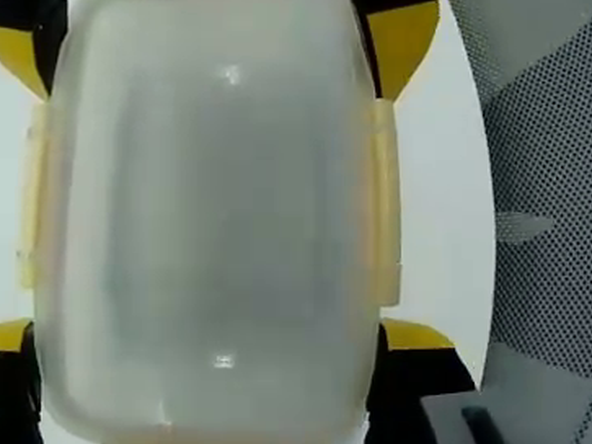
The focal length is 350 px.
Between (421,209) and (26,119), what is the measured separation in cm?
23.1

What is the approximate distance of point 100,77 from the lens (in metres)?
0.113

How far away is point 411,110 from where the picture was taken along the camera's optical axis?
181 millimetres

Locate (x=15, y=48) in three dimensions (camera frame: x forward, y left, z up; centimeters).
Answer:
(7.0, 8.5, 5.1)

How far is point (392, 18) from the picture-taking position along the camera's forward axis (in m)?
0.076

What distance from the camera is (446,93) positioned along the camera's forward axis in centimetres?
18.5

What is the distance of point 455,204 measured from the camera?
181 millimetres

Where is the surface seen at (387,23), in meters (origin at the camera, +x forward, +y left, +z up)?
(0.078, -0.027, 0.050)

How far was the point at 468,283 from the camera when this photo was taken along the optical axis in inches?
7.09

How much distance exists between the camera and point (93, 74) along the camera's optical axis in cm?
11.2

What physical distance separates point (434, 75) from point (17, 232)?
262mm

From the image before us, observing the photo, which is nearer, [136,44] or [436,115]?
[136,44]

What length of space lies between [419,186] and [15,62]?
0.624 ft

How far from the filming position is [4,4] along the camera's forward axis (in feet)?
0.182

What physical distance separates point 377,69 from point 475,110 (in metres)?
0.132

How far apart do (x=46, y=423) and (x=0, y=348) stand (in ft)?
0.478

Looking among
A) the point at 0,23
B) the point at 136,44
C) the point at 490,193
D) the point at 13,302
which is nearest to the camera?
the point at 0,23

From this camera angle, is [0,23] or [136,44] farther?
[136,44]

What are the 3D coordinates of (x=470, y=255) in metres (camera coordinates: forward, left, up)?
(0.181, -0.101, -0.023)

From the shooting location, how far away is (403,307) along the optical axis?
0.174 m

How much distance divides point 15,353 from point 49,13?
0.097 meters

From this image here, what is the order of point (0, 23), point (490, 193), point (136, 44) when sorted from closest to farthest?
1. point (0, 23)
2. point (136, 44)
3. point (490, 193)

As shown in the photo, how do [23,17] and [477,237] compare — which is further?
[477,237]
